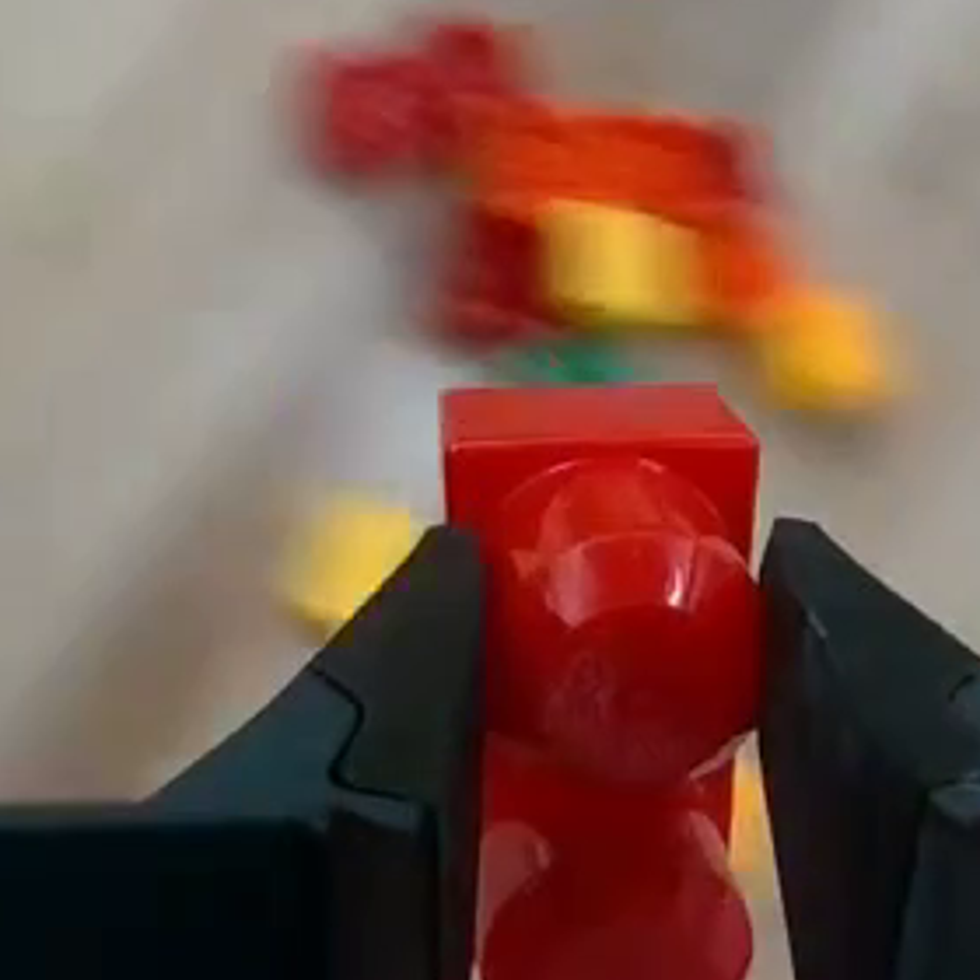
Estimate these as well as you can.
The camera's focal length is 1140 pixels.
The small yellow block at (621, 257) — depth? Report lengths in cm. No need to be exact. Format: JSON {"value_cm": 32}
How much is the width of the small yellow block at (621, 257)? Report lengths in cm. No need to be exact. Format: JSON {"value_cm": 5}
